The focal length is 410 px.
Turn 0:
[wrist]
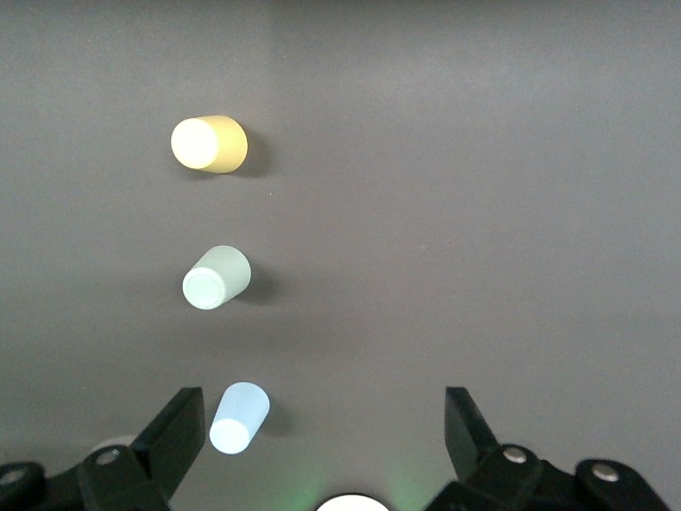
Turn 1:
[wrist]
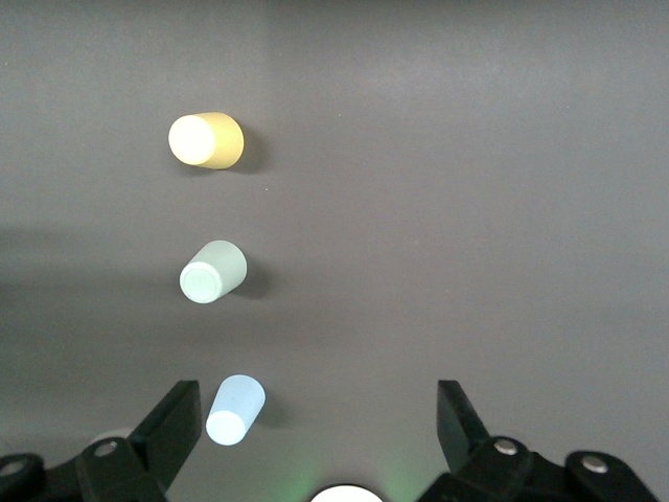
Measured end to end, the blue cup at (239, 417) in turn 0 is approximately 108mm.
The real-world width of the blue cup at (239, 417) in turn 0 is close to 66mm.
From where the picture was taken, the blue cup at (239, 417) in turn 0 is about 573mm away.
